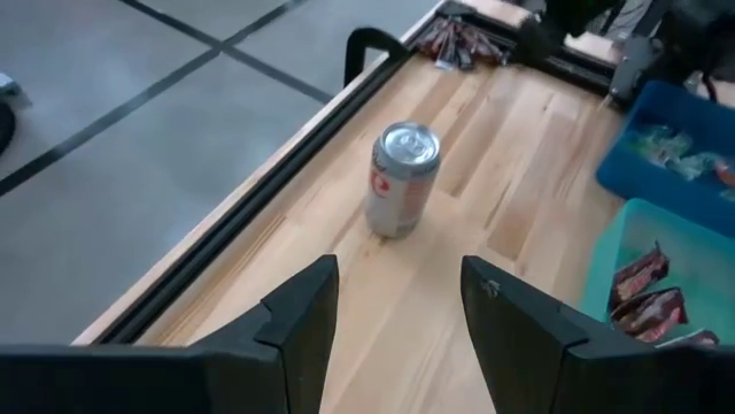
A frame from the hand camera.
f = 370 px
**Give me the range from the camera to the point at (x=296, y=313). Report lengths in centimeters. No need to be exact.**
7

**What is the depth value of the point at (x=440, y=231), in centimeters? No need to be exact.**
43

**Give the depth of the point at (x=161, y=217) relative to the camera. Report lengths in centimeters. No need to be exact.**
138

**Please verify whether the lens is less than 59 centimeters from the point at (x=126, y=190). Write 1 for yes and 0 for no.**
0

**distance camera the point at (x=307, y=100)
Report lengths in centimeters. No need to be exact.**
182

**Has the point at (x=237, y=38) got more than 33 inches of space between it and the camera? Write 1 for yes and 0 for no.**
1

